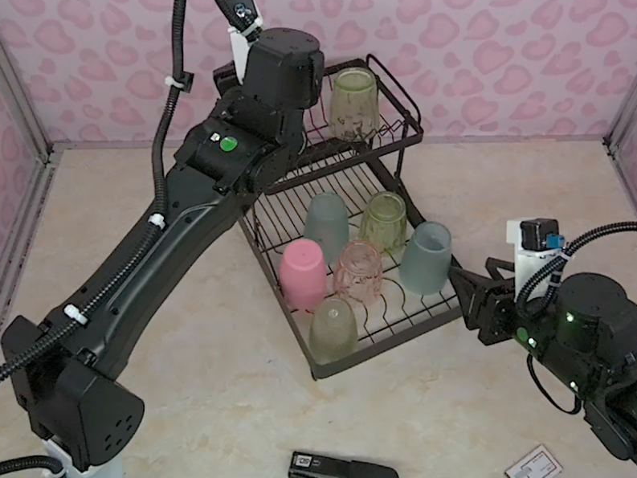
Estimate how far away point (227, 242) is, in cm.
107.7
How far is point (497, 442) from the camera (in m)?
0.85
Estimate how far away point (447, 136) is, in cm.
126.2
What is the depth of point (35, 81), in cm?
114.5
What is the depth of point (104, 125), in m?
1.23
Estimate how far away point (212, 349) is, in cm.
94.8
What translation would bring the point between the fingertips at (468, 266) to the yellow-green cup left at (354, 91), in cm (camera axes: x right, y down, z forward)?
-12.7, -24.6, 16.1
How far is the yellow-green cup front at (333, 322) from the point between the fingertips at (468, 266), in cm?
21.3
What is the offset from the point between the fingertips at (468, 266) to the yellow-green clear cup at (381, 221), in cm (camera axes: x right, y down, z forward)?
-7.8, -4.6, 21.7
